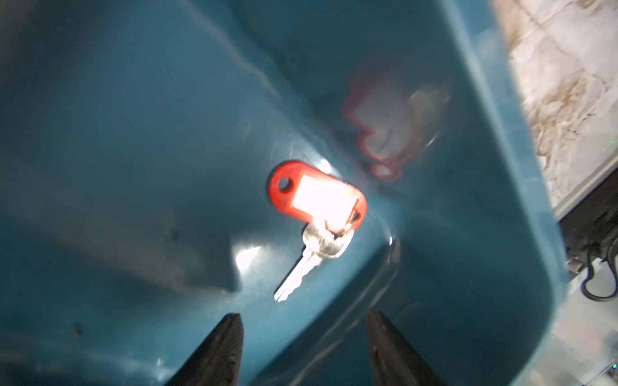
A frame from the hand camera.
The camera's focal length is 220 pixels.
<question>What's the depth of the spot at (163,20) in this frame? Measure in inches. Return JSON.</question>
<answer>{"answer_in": 2.4}</answer>
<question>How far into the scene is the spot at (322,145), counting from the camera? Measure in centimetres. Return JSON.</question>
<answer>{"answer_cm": 8.8}</answer>
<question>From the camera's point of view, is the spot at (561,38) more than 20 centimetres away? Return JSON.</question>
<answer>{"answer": false}</answer>
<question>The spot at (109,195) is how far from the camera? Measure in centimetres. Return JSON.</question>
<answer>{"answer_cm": 7.3}</answer>
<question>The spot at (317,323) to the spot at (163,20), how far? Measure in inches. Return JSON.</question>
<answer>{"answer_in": 5.5}</answer>
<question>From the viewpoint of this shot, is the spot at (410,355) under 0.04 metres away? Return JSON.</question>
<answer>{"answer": false}</answer>
